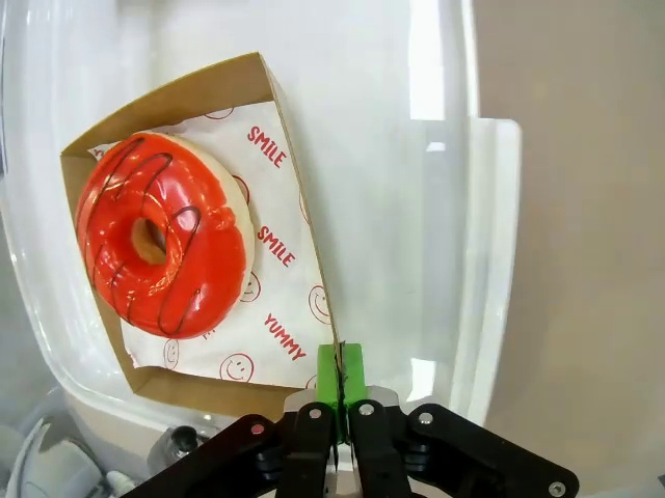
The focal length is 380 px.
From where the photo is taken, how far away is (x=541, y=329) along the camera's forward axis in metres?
0.170

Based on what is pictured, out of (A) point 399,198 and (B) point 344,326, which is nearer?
(A) point 399,198

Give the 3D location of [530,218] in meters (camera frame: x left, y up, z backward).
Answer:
(-0.091, 0.016, -0.155)

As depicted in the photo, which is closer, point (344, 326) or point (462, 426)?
point (462, 426)

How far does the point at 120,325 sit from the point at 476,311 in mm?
193

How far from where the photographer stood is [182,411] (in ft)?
0.708

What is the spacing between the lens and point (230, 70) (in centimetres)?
13.2

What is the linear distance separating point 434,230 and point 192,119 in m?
0.122

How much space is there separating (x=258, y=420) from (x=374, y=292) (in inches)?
3.38

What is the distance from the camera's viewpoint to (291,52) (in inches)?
5.71

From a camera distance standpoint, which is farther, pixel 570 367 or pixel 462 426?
pixel 570 367

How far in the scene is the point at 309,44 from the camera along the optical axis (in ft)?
0.467

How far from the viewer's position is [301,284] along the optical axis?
0.573 feet

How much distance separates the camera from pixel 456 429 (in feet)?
0.309

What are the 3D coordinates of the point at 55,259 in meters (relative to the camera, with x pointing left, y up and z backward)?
(0.196, -0.004, -0.216)

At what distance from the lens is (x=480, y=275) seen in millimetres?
142

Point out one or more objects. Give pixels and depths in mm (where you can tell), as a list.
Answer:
- cardboard tray [171,104]: 149 mm
- red donut [164,248]
- paper liner [272,260]: 174 mm

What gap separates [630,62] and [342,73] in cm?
14.1
